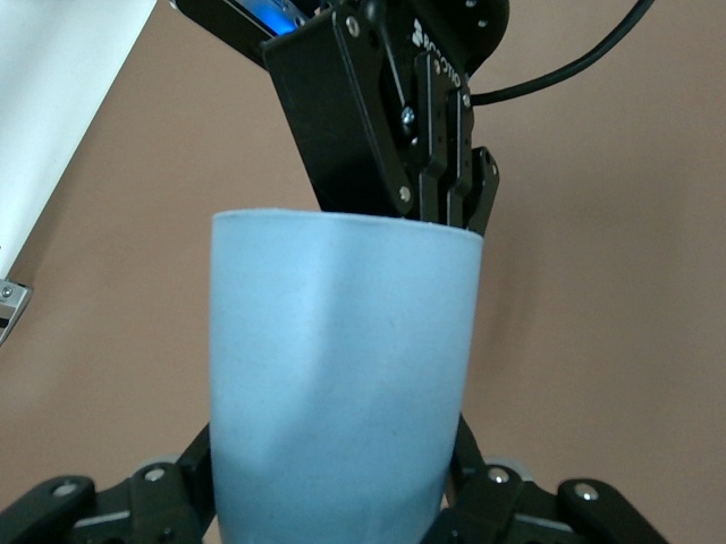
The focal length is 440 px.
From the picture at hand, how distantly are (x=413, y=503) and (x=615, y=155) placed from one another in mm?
487

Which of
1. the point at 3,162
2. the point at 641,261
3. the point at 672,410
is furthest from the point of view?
the point at 3,162

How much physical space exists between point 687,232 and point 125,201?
611 mm

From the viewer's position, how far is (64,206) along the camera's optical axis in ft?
1.62

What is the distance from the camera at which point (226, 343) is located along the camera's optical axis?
115mm

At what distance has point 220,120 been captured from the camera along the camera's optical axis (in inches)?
20.13

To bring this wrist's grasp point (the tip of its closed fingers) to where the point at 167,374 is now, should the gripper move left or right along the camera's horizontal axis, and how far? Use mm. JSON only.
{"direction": "left", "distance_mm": 192}

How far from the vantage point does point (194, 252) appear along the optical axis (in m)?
0.47

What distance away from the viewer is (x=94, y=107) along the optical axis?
0.52 metres

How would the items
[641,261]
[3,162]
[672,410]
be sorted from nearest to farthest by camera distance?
1. [672,410]
2. [641,261]
3. [3,162]

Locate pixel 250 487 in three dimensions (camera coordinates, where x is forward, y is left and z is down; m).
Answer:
(0.114, 0.030, 0.055)

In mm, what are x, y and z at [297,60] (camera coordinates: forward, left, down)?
(124, 20, -62)

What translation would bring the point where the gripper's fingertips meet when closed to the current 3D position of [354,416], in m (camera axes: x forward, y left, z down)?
(-0.055, -0.007, -0.028)

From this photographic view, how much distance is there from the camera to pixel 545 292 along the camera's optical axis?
448 mm

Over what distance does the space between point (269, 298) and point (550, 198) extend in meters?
0.44

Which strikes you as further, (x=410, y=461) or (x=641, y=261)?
(x=641, y=261)

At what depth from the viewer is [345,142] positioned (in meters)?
0.13

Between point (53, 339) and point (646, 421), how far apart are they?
601mm

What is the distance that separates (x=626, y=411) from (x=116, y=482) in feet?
1.63

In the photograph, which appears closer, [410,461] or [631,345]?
[410,461]

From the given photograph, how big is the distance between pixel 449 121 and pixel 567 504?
12.4 centimetres

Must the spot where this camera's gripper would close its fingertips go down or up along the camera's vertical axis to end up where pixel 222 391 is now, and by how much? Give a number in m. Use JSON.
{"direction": "up", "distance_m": 0.031}

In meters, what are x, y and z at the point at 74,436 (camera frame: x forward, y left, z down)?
(0.433, 0.291, 0.159)

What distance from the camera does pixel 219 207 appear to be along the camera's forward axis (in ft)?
1.59

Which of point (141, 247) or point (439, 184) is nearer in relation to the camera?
point (439, 184)

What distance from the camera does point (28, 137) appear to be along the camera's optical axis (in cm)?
49.3

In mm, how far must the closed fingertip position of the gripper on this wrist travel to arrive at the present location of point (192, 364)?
328
